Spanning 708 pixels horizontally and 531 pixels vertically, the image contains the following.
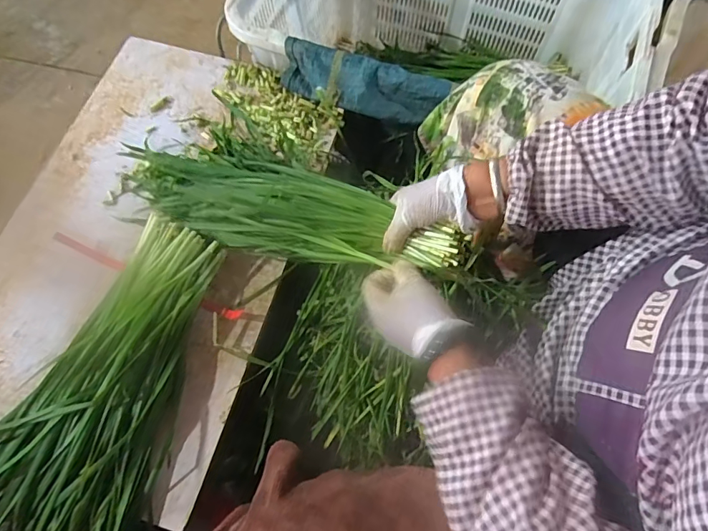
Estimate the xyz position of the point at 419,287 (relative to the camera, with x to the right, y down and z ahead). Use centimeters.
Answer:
(6.4, 2.1, 43.1)

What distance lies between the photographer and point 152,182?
0.633 m

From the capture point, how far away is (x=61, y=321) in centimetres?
60.7

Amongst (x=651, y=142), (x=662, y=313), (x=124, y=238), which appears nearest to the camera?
(x=662, y=313)

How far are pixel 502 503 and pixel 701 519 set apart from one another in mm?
133

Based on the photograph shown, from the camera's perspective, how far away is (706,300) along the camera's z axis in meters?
0.262

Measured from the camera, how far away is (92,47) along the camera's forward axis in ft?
3.870

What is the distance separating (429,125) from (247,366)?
1.467ft

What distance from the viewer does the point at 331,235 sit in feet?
1.766

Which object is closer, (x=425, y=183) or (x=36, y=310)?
(x=425, y=183)

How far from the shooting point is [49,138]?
1135mm

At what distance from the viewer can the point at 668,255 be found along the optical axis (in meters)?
0.390

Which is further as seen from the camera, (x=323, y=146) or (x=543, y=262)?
(x=323, y=146)

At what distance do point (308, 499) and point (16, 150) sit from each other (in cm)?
120.0

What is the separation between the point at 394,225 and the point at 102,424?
0.403 m

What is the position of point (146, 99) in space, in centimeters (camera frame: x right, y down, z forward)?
(-34.0, -27.3, 73.1)

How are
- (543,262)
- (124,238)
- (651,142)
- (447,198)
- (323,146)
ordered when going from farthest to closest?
1. (323,146)
2. (124,238)
3. (543,262)
4. (447,198)
5. (651,142)

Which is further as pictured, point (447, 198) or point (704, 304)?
point (447, 198)

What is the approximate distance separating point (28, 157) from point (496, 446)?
1281 mm

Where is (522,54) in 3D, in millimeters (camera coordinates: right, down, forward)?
(406, -508, 1073)

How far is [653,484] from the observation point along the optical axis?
27.4 cm

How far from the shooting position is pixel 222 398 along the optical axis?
0.562 meters

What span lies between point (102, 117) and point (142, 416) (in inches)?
19.02
